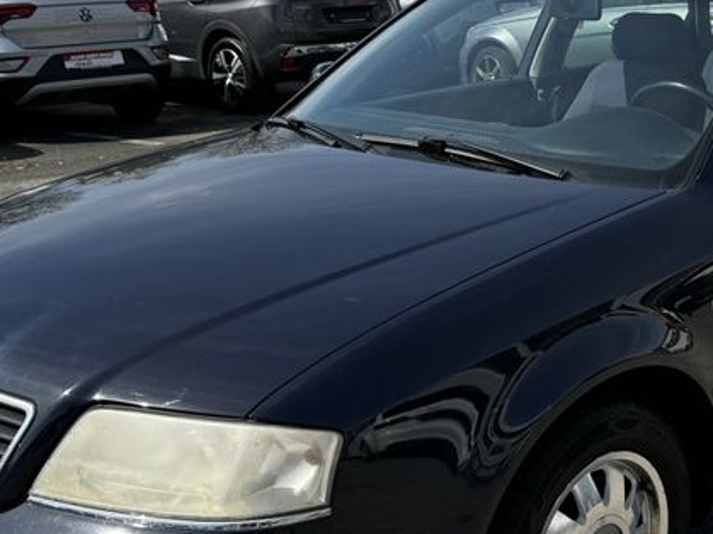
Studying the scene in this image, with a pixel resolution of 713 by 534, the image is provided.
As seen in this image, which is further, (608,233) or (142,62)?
(142,62)

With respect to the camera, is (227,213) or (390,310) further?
(227,213)

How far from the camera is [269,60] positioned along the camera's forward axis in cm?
1204

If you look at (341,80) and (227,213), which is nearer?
(227,213)

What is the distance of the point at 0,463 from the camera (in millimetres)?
2416

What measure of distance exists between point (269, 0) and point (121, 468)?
10.1 meters

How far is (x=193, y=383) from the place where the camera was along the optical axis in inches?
90.8

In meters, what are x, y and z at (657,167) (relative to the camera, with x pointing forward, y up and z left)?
(3.00, 0.24, -0.72)

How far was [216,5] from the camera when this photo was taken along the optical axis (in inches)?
492

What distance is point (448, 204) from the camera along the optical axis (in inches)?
115

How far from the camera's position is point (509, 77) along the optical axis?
372 cm

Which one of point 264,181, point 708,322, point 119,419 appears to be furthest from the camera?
point 264,181

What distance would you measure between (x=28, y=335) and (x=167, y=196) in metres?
0.80

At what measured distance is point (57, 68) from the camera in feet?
35.6

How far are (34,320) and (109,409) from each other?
356 mm

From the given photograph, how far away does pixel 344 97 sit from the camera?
3925 millimetres

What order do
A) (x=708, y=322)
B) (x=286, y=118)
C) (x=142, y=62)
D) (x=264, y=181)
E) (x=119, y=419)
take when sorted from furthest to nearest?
1. (x=142, y=62)
2. (x=286, y=118)
3. (x=264, y=181)
4. (x=708, y=322)
5. (x=119, y=419)

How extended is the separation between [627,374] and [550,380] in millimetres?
267

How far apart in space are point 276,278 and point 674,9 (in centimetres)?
149

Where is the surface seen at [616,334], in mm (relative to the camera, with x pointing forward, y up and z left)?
(2575, -137, -530)

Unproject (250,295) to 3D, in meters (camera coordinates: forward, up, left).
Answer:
(2.56, -0.06, 0.20)

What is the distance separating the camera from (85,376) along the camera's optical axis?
2390 millimetres

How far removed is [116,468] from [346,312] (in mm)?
491
